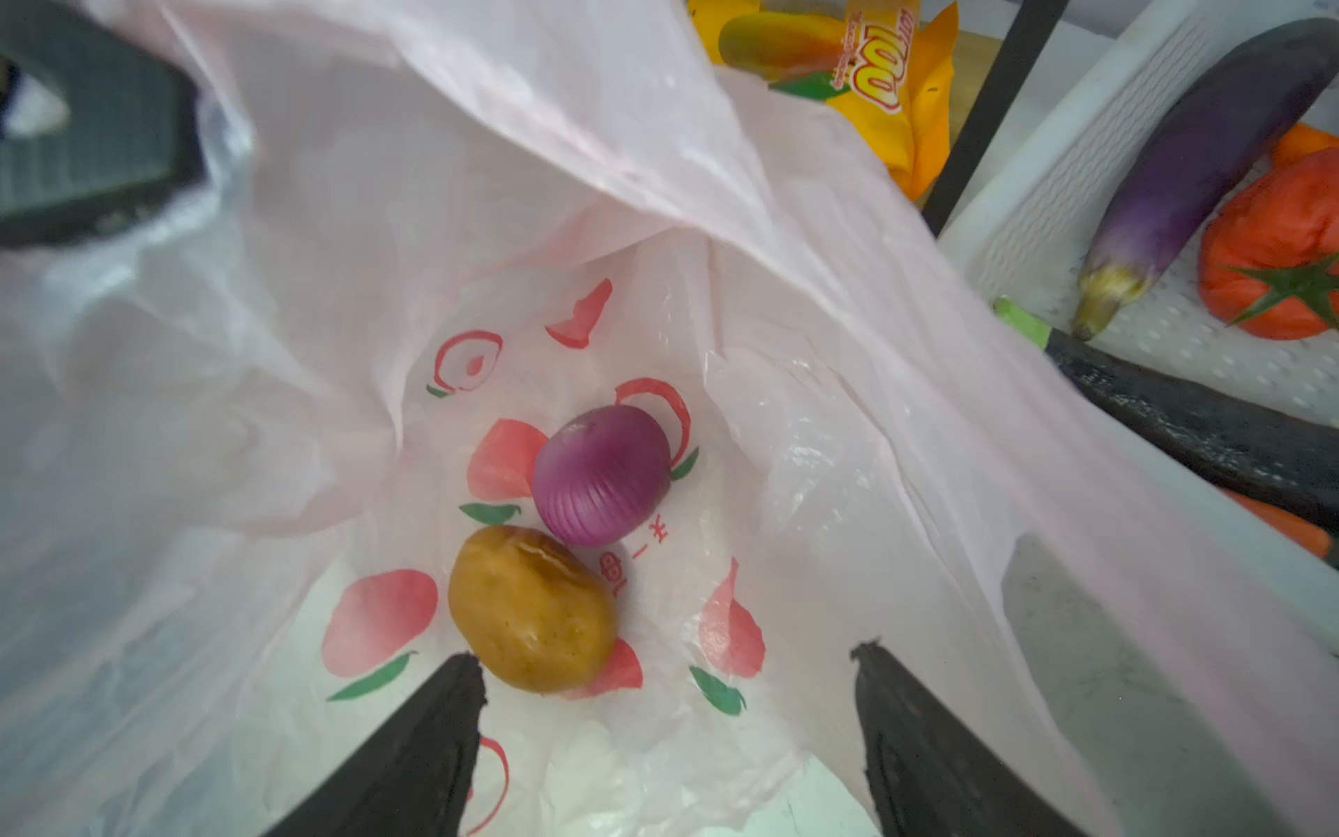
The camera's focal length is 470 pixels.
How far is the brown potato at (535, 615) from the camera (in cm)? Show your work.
True span ~ 9.0 cm
Edge pixels: (459, 550), (601, 672)
Span in the image = sqrt((601 - 459)**2 + (672 - 550)**2) = 187 px
Distance from the camera = focal length * true span / span in the image = 470 * 9.0 / 187 = 22.6 cm
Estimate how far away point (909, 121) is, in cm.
24.4
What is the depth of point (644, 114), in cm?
6.6
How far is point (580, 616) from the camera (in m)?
0.223
